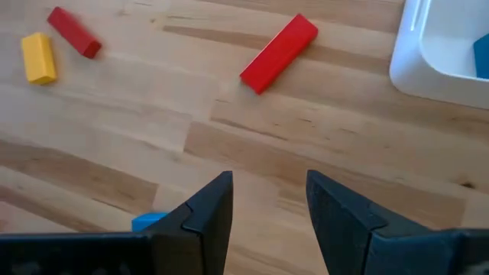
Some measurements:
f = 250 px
**Question:** From this photo, how wide is the long red bar? No need to be exact. Use a full sentence.
**Answer:** The real-world width of the long red bar is close to 31 millimeters.

**Question:** what's the real distance the white bin near column 439, row 56 to the long red bar near column 279, row 52
No need to be exact. Use a full sentence.
**Answer:** The straight-line distance between the white bin and the long red bar is 159 millimeters.

**Question:** Guess the length of the long red bar. No need to be exact. Use a full sentence.
**Answer:** Lengthwise, the long red bar comes in at around 91 millimeters.

